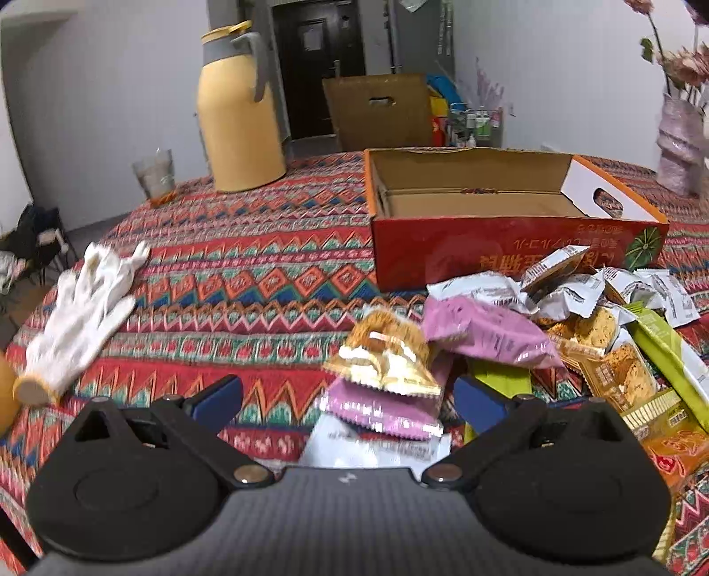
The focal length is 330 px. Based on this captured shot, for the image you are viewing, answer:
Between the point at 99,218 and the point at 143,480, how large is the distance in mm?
3863

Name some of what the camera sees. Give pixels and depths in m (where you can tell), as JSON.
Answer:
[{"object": "gold packet", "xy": [390, 359], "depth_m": 0.170}, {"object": "yellow thermos jug", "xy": [239, 115], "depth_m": 0.472}, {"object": "purple packet", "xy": [381, 410], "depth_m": 0.177}, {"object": "glass", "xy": [155, 177]}, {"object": "open red cardboard box", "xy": [510, 248], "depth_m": 0.254}]

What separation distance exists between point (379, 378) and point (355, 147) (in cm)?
108.4

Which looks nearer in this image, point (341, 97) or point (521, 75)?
point (341, 97)

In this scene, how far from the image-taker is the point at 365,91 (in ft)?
3.340

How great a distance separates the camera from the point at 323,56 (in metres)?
3.663

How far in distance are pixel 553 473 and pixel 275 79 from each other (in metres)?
4.774

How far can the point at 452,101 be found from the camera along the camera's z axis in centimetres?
221.3

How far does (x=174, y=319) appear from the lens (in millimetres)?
284

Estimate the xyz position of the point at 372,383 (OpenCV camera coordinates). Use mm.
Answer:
(12, 44, 165)

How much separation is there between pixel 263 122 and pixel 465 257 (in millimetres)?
435

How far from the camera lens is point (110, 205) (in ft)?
8.723

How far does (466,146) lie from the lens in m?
1.883

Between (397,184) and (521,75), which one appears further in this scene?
(521,75)

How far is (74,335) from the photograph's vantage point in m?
0.259

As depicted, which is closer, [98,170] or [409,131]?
[409,131]

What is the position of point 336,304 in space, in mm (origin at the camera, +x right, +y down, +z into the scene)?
(-11, 7, 279)

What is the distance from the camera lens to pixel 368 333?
0.184 meters
